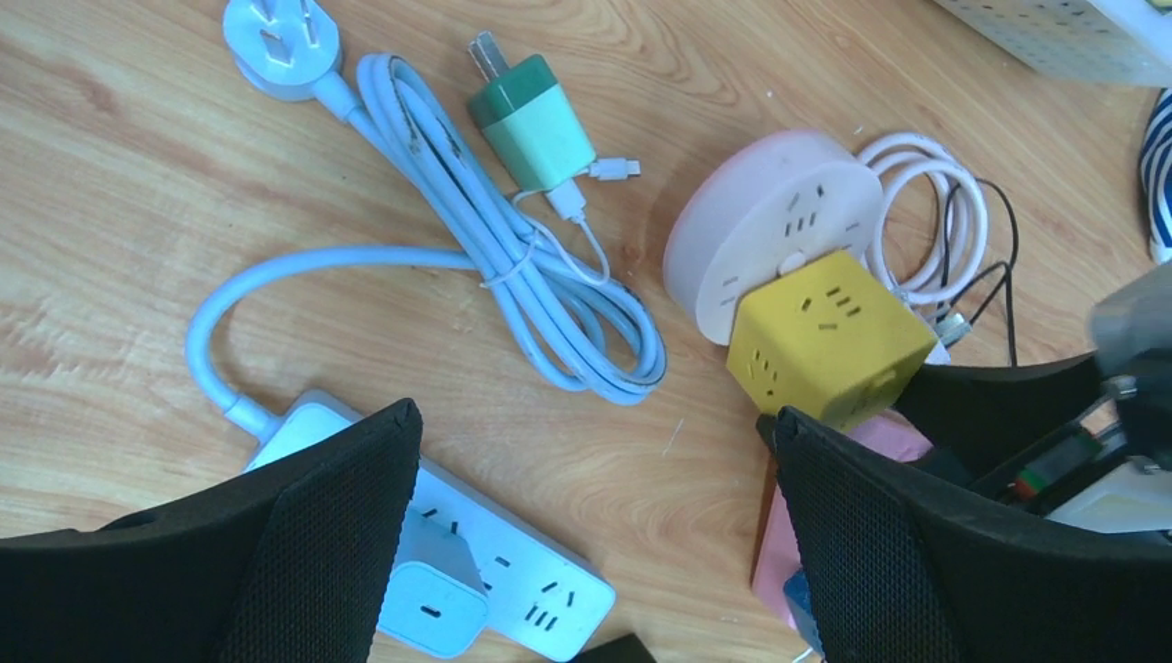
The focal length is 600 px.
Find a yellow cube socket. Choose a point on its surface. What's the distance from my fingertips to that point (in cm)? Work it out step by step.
Where the fingertips would meet: at (593, 411), depth: about 14.9 cm
Yellow cube socket: at (832, 344), depth: about 24.4 cm
Forward = object depth - fingertip depth = 24.4 - 14.9 = 9.5 cm
Right of the fingertips: about 9.7 cm
Down from the fingertips: about -1.6 cm
Straight-line distance = sqrt(forward^2 + right^2 + down^2) = sqrt(9.5^2 + 9.7^2 + (-1.6)^2) = 13.7 cm
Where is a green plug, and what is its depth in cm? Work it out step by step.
Position in the image: (523, 111)
Edge pixels: (478, 37), (563, 181)
Size in the image = sqrt((563 - 478)^2 + (181 - 37)^2) = 167 px
Physical size: about 6.0 cm
Depth = focal length * physical size / size in the image = 600 * 6.0 / 167 = 21.6 cm
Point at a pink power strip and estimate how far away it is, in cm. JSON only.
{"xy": [885, 435], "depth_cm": 30.5}
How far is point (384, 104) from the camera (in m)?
0.200
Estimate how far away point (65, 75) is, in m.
0.198
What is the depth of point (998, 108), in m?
0.372
